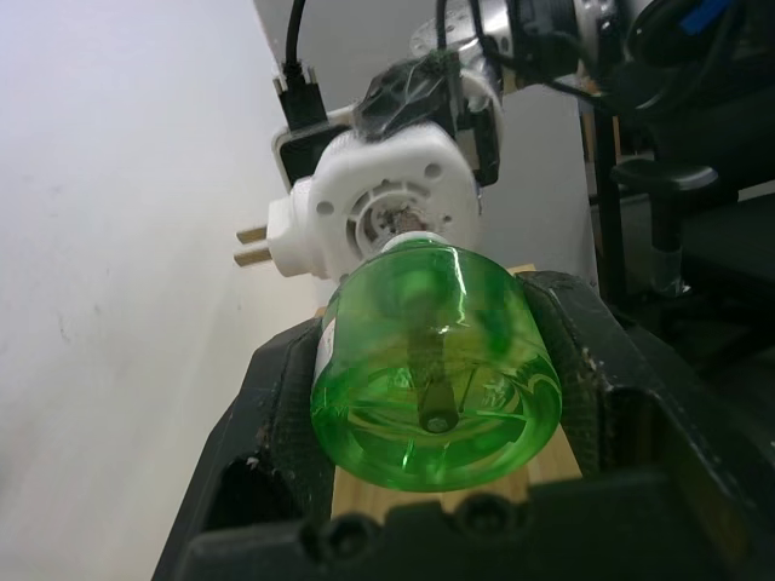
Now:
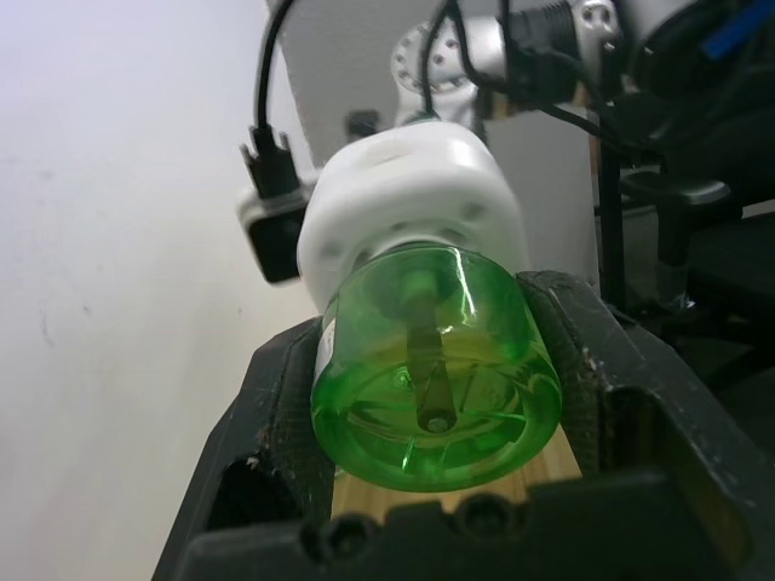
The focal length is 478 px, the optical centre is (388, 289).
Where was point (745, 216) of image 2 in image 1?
[741, 199]
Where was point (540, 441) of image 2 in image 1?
on the gripper
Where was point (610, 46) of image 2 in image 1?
moved
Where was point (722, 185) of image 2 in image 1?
[710, 171]
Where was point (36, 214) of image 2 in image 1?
[49, 224]
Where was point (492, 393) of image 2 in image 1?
on the gripper
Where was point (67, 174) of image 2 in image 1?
[75, 186]
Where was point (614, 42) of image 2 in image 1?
moved
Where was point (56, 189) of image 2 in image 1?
[65, 200]
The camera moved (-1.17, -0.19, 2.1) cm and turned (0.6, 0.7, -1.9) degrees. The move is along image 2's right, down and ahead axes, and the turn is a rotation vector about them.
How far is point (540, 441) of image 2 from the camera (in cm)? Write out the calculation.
Same point in image 1: it moves with the camera, so can't triangulate
Depth ≈ 8.3 cm
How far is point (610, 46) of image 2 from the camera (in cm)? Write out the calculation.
Same point in image 1: it moved, so can't triangulate
Depth ≈ 27.3 cm
